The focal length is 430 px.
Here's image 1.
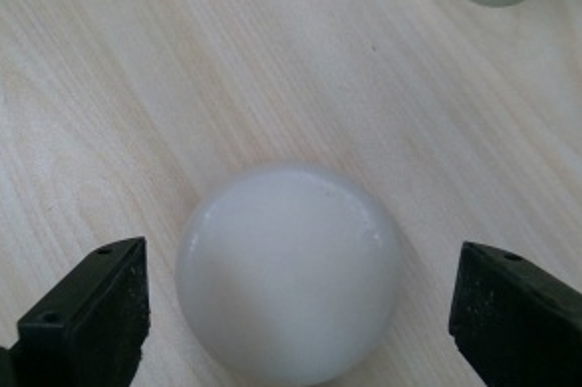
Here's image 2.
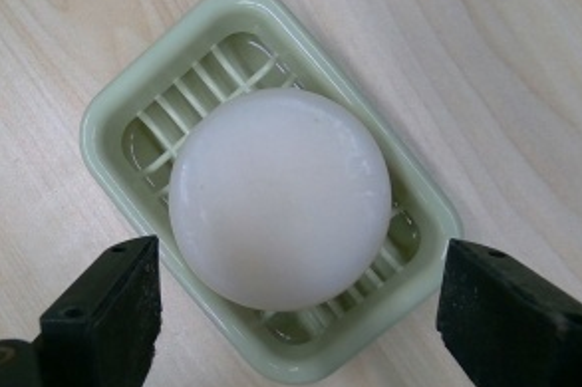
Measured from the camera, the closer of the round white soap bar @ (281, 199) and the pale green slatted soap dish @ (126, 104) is the round white soap bar.
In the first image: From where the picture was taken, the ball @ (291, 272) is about 11.9 cm away.
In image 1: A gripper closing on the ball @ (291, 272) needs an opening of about 6.2 cm.
